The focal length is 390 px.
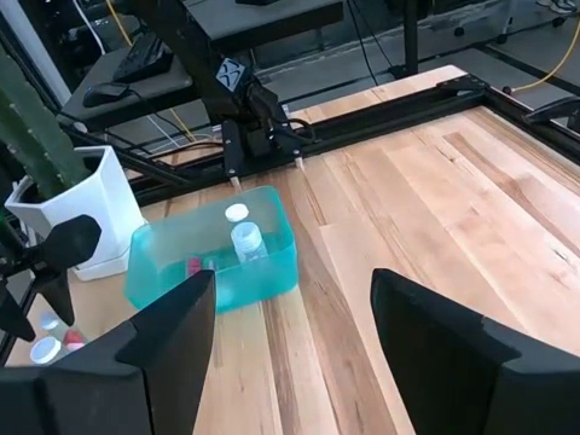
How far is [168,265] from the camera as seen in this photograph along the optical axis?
48.9 cm

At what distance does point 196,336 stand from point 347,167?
525 millimetres

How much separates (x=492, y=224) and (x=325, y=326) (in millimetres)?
220

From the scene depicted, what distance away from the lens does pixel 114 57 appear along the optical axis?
1180mm

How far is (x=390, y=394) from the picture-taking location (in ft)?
1.068

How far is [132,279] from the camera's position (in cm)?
40.4

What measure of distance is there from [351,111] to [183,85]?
43.9 cm

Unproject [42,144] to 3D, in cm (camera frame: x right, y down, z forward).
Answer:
(-28.5, -8.4, 42.8)

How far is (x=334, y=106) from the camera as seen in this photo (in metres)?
0.747

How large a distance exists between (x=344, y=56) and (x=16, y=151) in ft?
10.459

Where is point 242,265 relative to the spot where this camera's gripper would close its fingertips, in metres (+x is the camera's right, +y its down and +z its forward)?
(-0.051, 0.029, 0.279)

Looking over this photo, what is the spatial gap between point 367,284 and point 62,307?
0.302 m

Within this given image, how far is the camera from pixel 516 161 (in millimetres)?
517

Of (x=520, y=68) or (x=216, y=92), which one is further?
(x=520, y=68)

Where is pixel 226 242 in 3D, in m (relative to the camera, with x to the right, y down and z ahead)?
(-0.080, 0.031, 0.488)

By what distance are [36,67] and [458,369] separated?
11.399 ft

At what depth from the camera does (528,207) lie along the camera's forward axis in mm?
452

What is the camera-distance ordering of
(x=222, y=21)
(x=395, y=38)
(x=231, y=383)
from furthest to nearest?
(x=395, y=38)
(x=222, y=21)
(x=231, y=383)

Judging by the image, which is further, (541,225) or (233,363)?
(541,225)

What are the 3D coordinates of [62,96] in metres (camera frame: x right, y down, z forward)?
(-1.803, -0.961, 2.950)

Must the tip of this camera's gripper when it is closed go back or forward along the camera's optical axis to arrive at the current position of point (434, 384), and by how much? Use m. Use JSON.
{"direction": "back", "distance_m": 0.033}

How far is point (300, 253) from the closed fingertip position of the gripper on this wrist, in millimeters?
365

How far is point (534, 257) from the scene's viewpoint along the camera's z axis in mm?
399

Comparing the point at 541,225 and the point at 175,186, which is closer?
the point at 541,225

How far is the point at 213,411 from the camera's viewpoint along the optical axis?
341 millimetres

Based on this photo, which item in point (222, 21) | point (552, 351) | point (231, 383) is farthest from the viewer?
point (222, 21)

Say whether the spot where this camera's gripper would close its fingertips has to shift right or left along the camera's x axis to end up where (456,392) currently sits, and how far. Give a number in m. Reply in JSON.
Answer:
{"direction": "right", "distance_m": 0.026}
